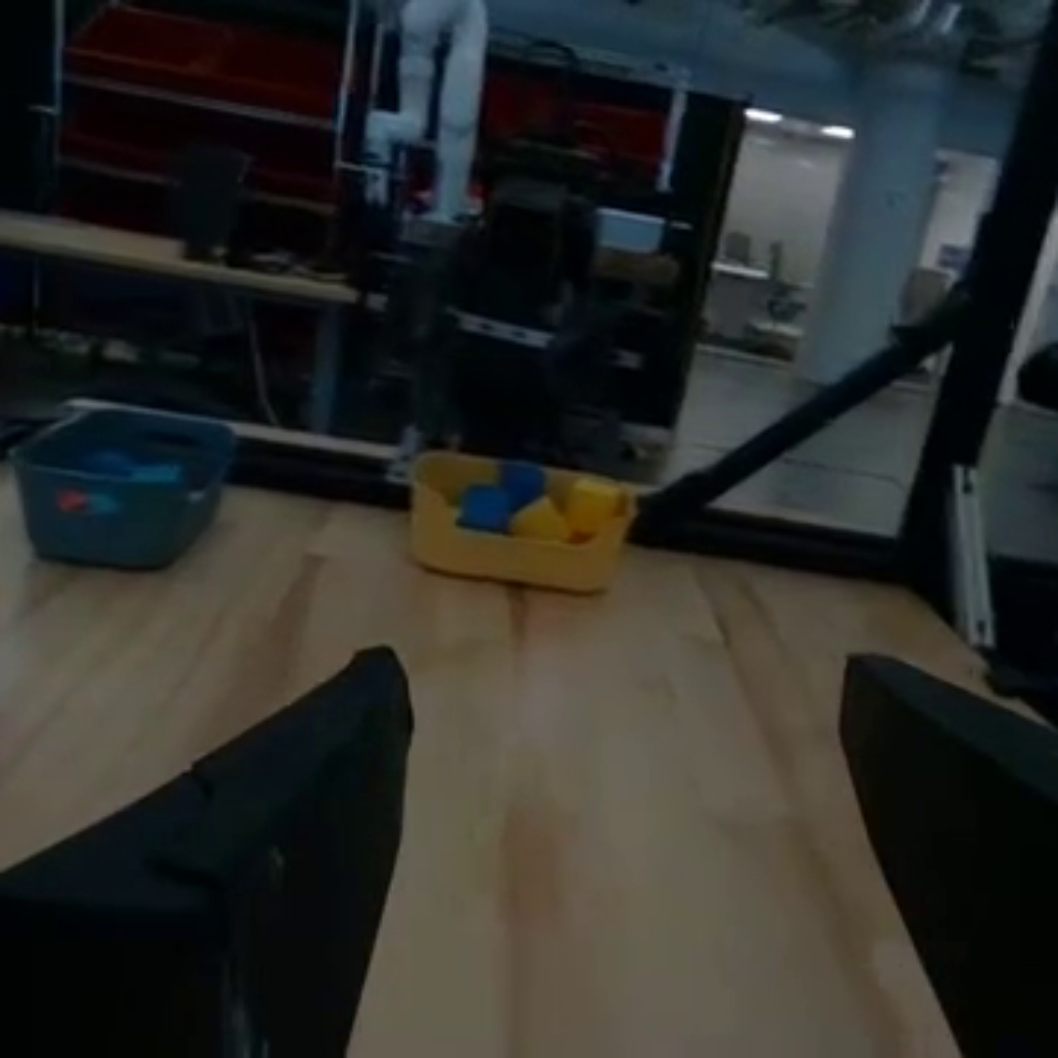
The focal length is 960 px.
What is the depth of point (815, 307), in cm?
407.7
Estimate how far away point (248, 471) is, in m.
0.742
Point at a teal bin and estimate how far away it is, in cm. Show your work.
Location: (95, 489)
Edges: (20, 479), (219, 497)
Apparent size = √((219 - 20)² + (497 - 479)²) = 200 px
Real size ≈ 11.4 cm
Distance = focal length · real size / apparent size = 960 · 11.4 / 200 = 54.7 cm
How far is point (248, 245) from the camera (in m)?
3.119
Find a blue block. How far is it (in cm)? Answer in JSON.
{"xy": [486, 501], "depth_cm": 66.0}
